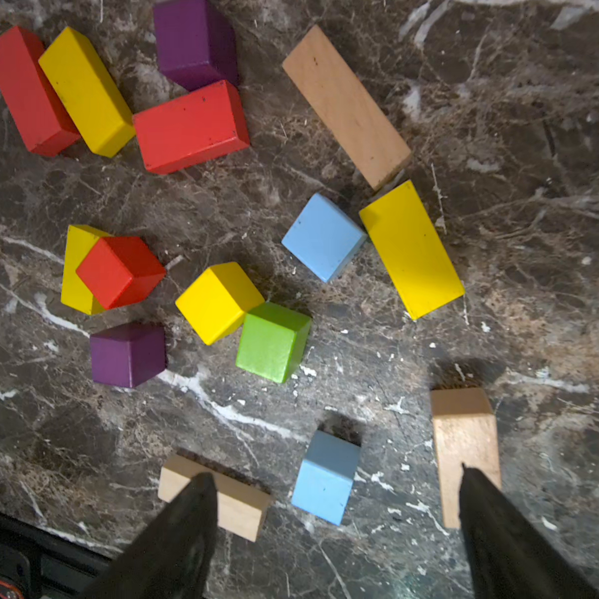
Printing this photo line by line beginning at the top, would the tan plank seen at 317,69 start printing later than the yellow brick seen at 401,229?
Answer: no
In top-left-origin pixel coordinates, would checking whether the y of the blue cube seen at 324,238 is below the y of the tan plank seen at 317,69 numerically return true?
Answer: no
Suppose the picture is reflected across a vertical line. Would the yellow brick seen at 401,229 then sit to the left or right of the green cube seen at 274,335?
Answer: left
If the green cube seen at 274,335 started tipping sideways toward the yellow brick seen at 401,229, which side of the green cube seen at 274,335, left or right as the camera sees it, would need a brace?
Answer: right
